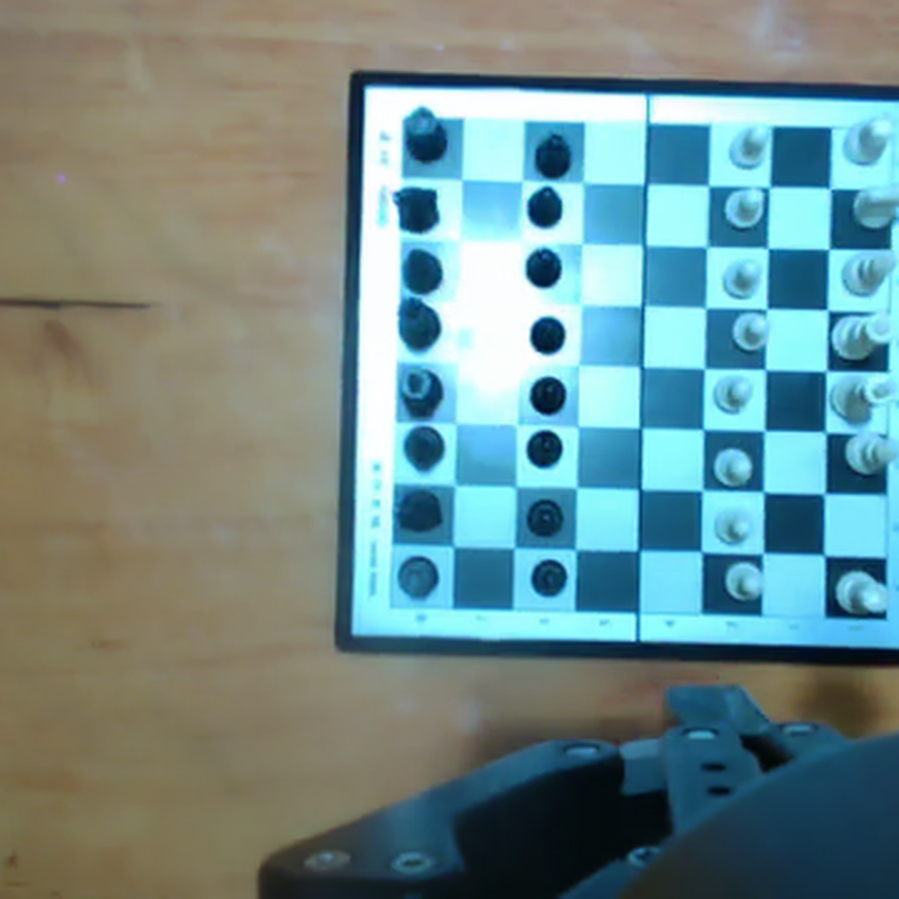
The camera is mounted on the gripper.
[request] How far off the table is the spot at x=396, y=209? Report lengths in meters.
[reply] 0.019 m
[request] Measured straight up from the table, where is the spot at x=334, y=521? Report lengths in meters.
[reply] 0.000 m
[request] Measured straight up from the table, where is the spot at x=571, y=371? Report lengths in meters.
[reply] 0.015 m
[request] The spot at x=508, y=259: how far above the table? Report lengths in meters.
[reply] 0.015 m
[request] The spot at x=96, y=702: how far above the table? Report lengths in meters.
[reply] 0.000 m
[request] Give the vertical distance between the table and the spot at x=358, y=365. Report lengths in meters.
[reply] 0.015 m
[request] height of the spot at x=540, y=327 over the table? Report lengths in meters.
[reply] 0.017 m
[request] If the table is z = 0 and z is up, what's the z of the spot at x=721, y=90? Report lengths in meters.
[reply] 0.015 m
